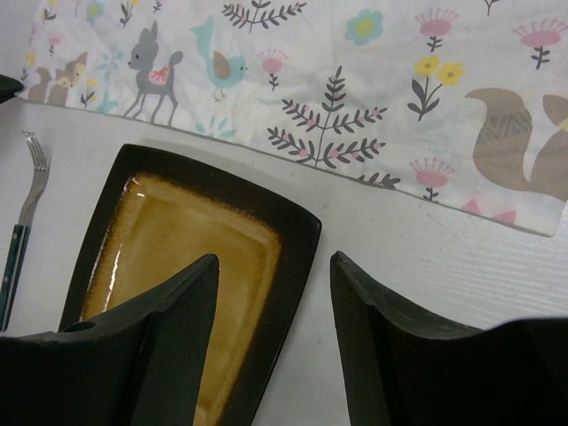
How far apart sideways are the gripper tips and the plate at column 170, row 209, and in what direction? Maybe 8.7 cm to the left.
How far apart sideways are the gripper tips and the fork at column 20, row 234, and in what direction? Maybe 27.7 cm to the left.
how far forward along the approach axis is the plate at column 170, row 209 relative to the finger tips 10.6 cm or so.
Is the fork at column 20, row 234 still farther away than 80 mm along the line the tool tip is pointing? yes
